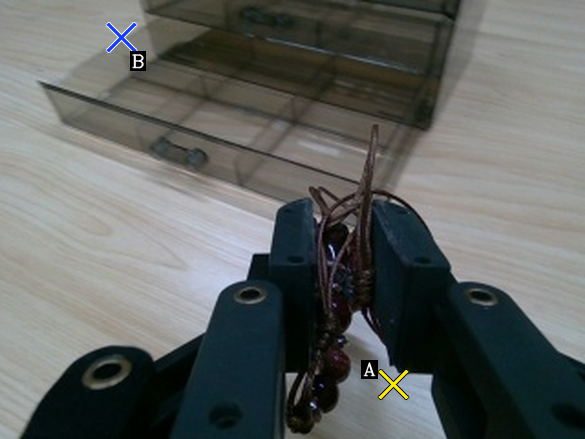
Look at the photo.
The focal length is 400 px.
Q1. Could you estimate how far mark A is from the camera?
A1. 14.9 centimetres

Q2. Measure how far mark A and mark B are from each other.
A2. 38.0 centimetres

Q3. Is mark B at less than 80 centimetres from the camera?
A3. yes

